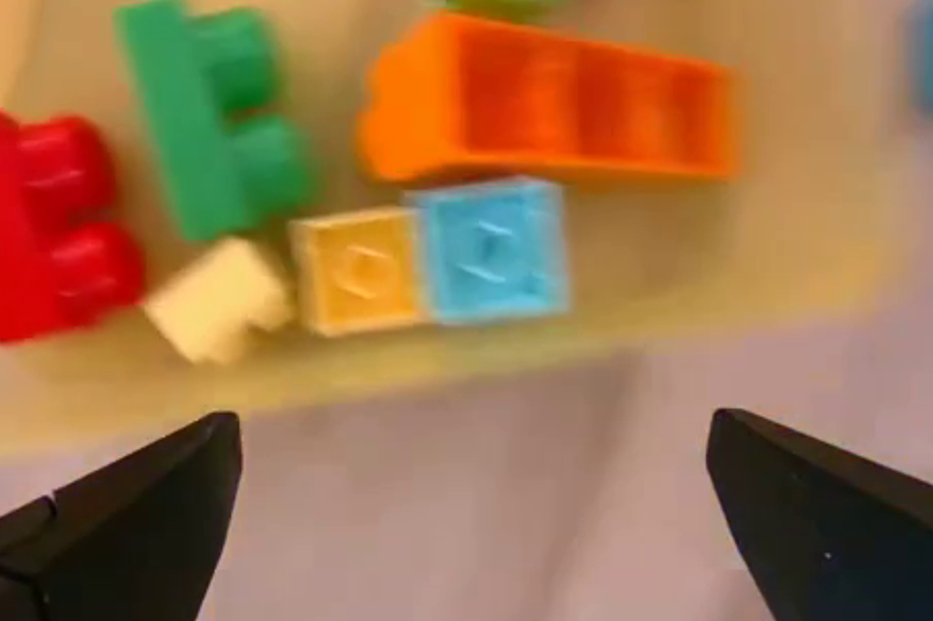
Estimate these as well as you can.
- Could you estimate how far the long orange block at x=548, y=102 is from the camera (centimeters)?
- 16.7 cm
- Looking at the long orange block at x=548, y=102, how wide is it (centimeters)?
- 3.4 cm
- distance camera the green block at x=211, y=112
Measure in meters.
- 0.178 m
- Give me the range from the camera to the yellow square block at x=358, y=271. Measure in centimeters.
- 18.0 cm
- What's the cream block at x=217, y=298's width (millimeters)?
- 36 mm
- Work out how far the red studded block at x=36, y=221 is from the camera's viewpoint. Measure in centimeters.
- 18.6 cm
